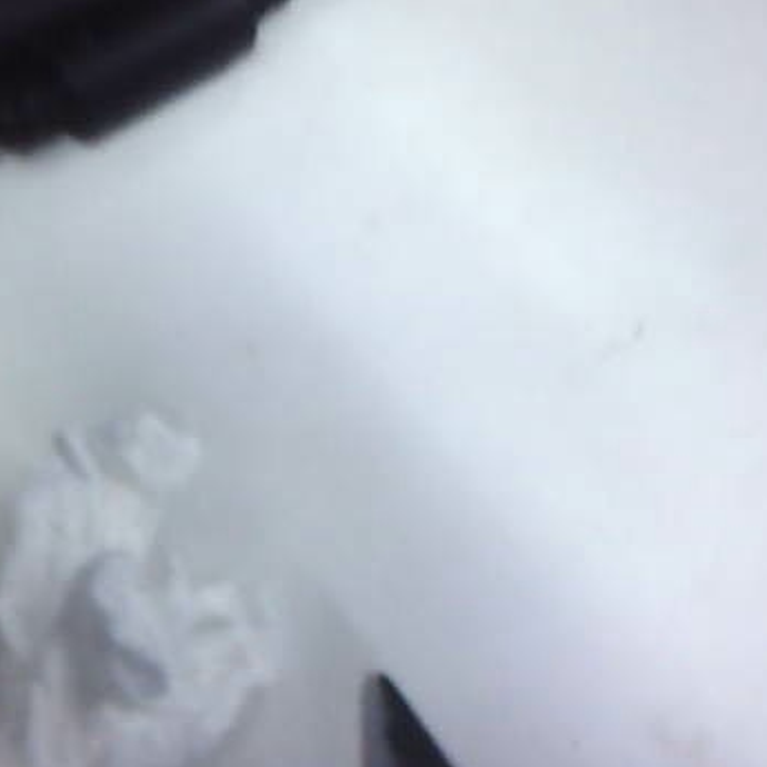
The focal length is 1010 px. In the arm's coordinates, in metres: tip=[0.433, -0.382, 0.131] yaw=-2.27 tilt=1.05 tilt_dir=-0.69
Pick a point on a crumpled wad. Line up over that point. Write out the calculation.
Crumpled wad: at (103, 623)
Going straight down, the gripper lands at: (161, 713)
Error right in the image ≈ -0.006 m
Error up in the image ≈ 0.008 m
Image right, in the arm's axes = (cos(yaw), sin(yaw)) = (cos(-2.27), sin(-2.27)) = (-0.644, -0.765)
Image up, in the arm's axes = (-sin(yaw), cos(yaw)) = (0.765, -0.644)
Move = error right × image right + error up × image up = -0.006 × (-0.644, -0.765) + 0.008 × (0.765, -0.644) = (0.010, -0.001) m
New position = tip + move = (0.433, -0.382) + (0.010, -0.001) = (0.443, -0.383) m
Distance to move = √(0.010² + (-0.001)²) = 0.010 m
Lined up to begin with (within 0.02 m)? 0.010 < 0.02, so yes
